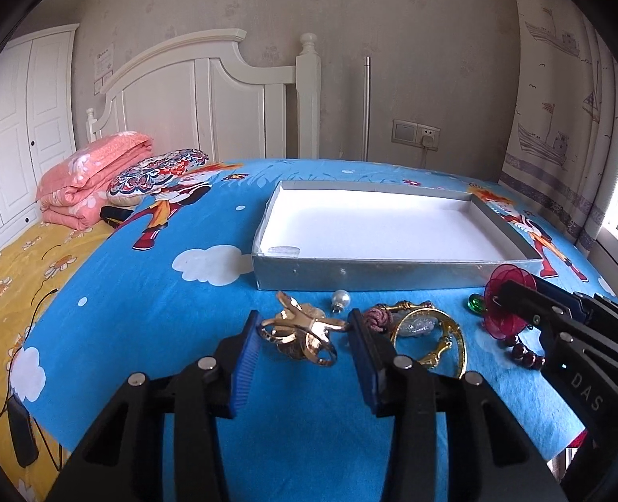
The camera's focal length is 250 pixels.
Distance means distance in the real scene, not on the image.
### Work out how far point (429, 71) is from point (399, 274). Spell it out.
eighty-four centimetres

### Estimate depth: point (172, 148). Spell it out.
ninety-four centimetres

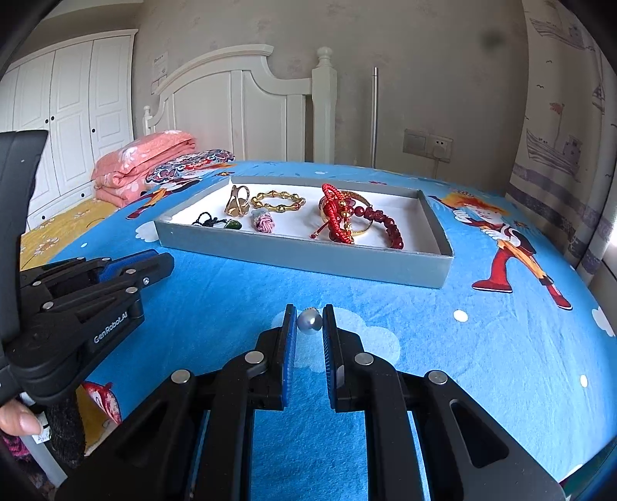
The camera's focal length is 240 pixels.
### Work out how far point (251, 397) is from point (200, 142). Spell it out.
one hundred thirty-eight centimetres

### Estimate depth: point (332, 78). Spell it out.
sixty-eight centimetres

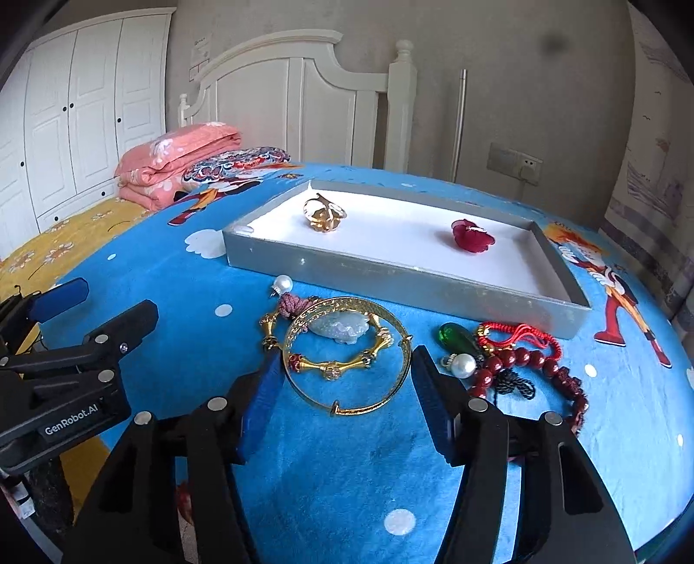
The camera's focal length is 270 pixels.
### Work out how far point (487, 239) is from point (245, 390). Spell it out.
twenty-three centimetres

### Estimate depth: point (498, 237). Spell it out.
twenty-eight centimetres

